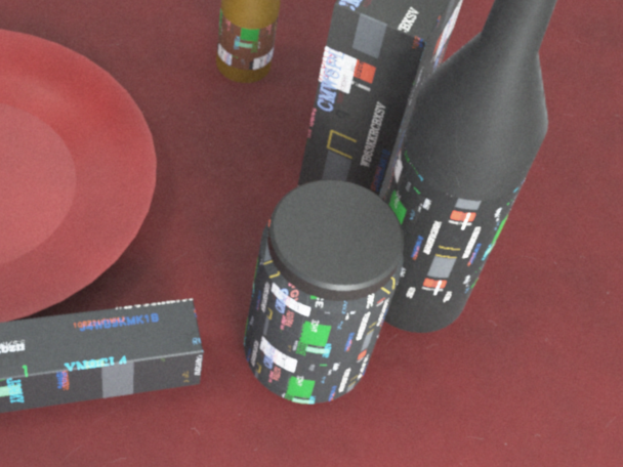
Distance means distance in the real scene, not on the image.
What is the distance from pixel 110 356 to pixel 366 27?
25.1 cm

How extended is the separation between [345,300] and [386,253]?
0.035 metres

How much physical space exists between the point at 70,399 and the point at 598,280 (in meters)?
0.382

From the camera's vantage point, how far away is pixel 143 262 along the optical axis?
2.425ft

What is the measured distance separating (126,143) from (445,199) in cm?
26.4

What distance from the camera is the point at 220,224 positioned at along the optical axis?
766mm

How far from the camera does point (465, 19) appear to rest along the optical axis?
927 mm

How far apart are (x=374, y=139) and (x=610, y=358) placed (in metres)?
0.225

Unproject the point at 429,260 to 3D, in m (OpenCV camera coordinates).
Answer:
(0.073, 0.017, 0.667)

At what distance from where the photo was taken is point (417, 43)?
2.119 ft

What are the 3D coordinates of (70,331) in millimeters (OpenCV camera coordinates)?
(-144, 59, 652)

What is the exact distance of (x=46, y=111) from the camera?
0.796 metres

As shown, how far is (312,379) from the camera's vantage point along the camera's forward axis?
661 mm

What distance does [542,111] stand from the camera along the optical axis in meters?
0.591

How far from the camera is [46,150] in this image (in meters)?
0.779

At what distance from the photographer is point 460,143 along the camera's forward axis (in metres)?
0.584

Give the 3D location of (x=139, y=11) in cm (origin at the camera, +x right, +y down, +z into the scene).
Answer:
(-13.9, -17.9, 87.8)

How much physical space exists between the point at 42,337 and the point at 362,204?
20.6cm
